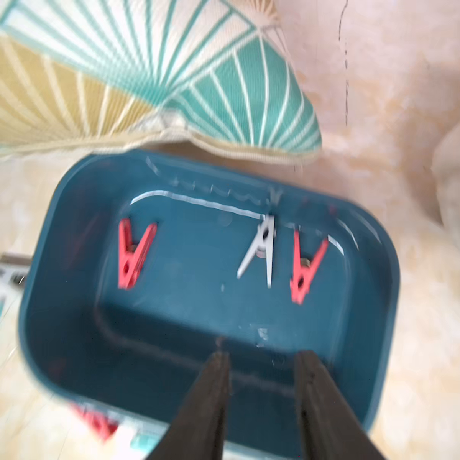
1. how far is the hand from the grey pin near (260, 251) at the finger tips
140 millimeters
